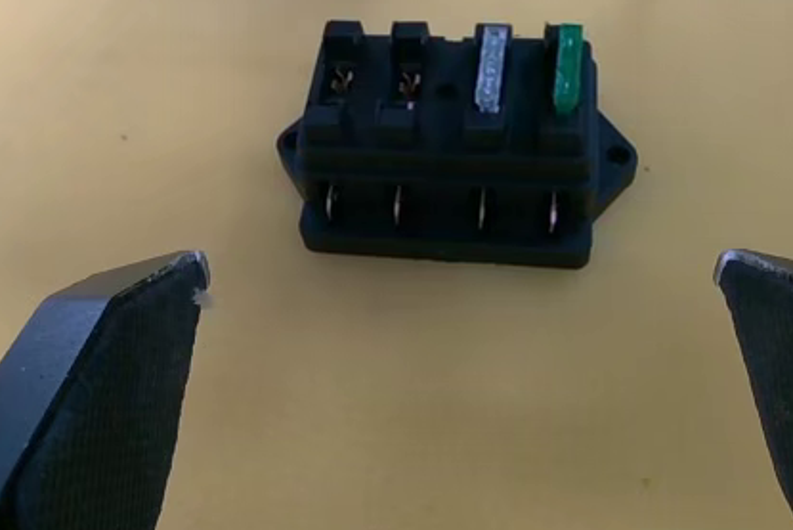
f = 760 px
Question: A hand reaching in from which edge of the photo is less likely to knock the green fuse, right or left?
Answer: left

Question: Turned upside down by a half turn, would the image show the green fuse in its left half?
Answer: yes

